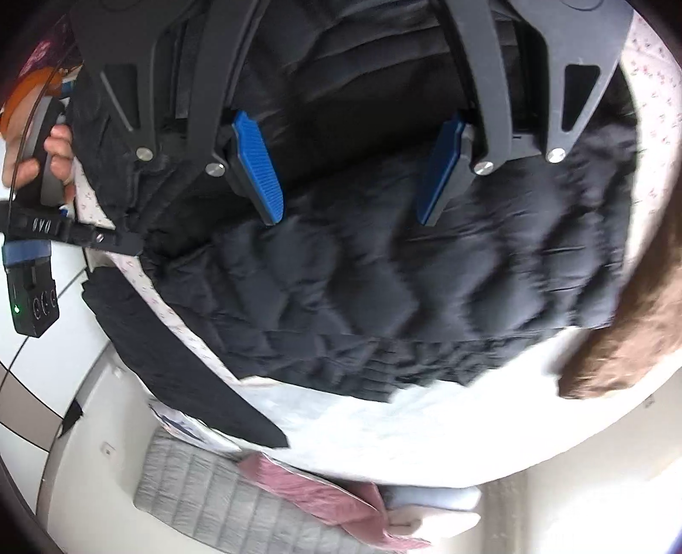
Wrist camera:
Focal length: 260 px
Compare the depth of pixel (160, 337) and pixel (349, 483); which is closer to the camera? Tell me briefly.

It's pixel (160, 337).

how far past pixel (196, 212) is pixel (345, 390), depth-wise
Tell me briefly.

Estimated 0.15 metres.

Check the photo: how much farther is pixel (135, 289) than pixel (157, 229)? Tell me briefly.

It's 0.11 metres farther away.

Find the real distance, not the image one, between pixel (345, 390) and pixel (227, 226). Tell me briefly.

My estimate is 0.29 metres.

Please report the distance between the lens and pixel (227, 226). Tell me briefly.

The depth is 0.22 metres.

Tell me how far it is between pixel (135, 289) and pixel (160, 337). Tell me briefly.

I get 0.11 metres.

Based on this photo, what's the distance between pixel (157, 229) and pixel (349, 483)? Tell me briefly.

Best guess: 1.31 metres.

